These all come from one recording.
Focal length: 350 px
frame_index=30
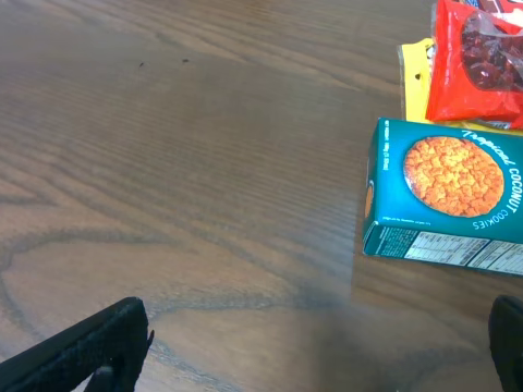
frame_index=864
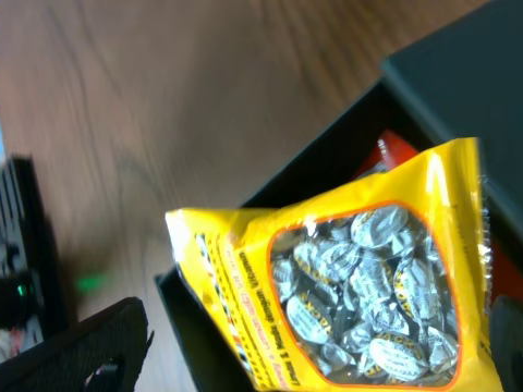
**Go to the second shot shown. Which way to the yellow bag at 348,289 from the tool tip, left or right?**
Should be right.

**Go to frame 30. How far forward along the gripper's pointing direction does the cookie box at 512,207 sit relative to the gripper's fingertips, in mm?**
Roughly 95 mm.

